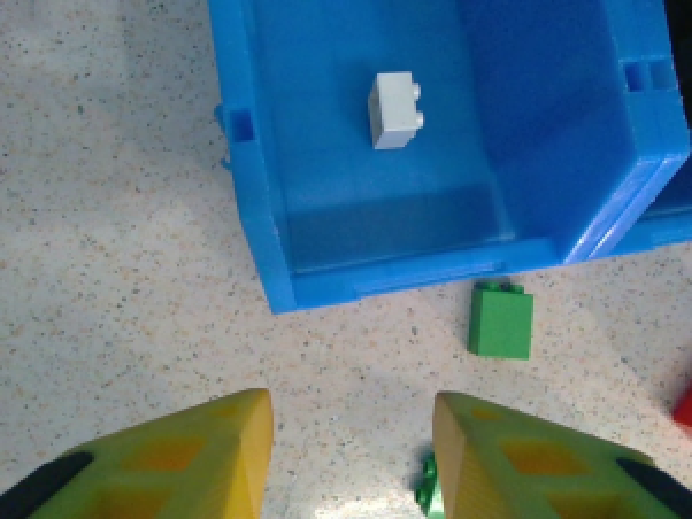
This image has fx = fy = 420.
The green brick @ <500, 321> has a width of 3.5 cm.
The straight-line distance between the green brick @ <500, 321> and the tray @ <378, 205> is 9.7 cm.
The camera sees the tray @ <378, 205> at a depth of 25.1 cm.
